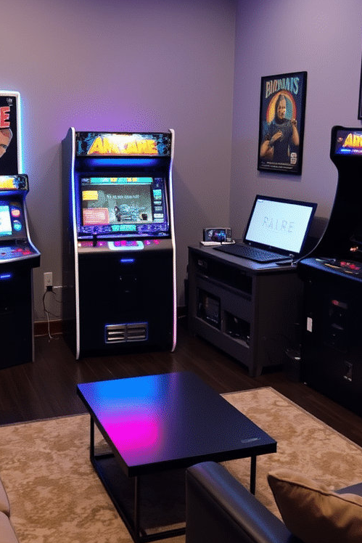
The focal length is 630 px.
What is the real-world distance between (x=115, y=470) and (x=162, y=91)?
3256 millimetres

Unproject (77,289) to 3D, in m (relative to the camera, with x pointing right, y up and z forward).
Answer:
(-0.73, -0.12, 4.41)

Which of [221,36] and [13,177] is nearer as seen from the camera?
[13,177]

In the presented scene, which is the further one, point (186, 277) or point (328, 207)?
point (186, 277)

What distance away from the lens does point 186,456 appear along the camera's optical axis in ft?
7.89

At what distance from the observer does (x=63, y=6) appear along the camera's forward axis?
4.73 meters

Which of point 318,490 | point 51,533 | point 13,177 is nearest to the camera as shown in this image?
point 318,490

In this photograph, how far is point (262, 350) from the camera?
4264 millimetres

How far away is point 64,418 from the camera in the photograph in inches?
141

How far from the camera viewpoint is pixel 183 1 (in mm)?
5139

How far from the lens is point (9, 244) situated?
14.4ft

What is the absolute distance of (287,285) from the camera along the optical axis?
4234 mm

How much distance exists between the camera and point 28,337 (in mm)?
4380

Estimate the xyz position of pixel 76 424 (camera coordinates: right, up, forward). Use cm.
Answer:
(-58, -84, 352)

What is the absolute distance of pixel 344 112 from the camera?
4254 mm

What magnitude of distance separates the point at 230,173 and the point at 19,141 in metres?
1.93

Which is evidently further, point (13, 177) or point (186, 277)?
point (186, 277)

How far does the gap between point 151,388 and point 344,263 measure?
4.97 ft

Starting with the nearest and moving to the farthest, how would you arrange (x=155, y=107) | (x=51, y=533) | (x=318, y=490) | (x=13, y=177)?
(x=318, y=490) < (x=51, y=533) < (x=13, y=177) < (x=155, y=107)

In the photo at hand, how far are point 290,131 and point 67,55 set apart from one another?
181cm

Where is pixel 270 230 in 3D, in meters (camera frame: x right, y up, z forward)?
(0.67, 0.31, 4.77)

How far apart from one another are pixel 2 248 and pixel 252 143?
2257mm

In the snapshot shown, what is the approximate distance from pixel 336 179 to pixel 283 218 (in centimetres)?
49
